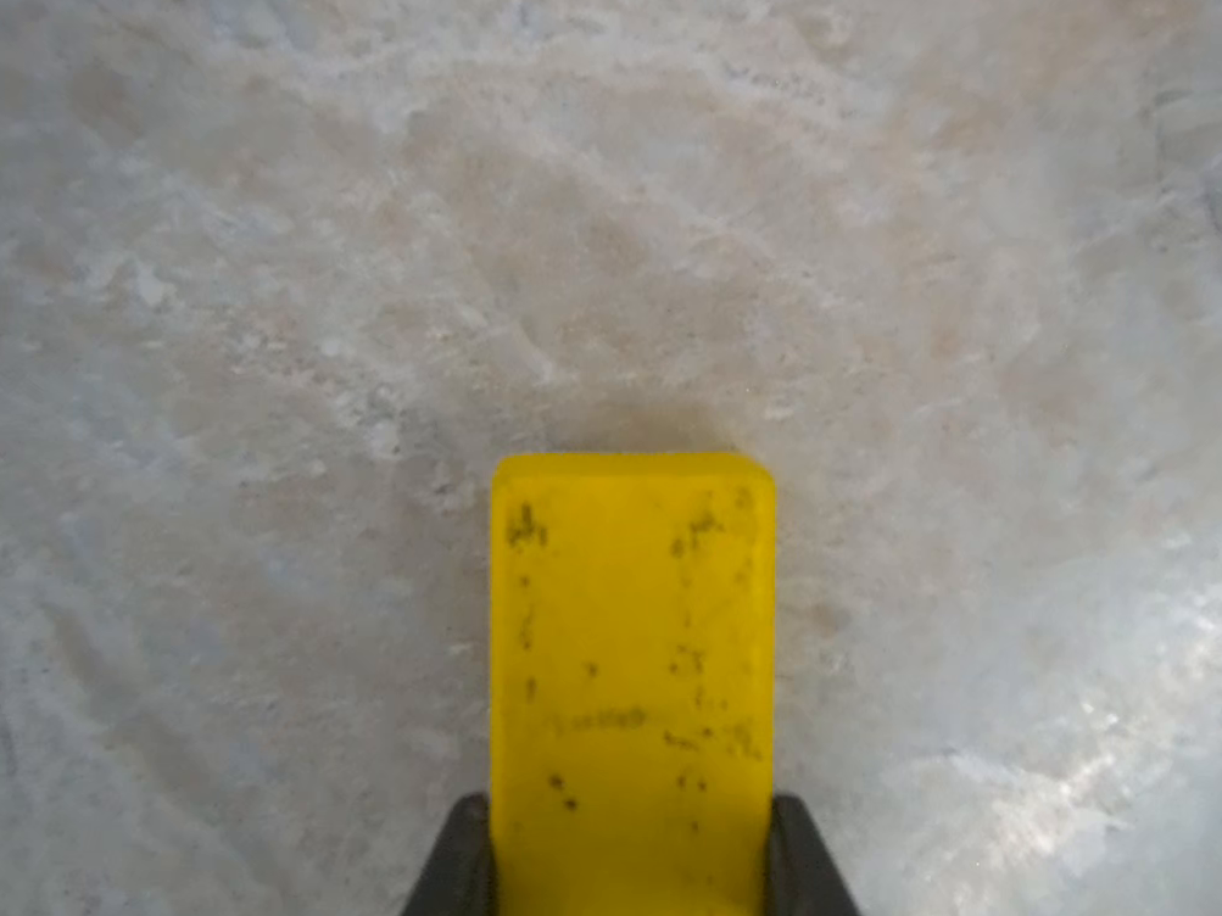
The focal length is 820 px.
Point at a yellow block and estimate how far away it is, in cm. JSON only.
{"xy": [636, 543], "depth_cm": 8.3}
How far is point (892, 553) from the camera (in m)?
0.10
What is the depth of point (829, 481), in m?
0.10
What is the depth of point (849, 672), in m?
0.10
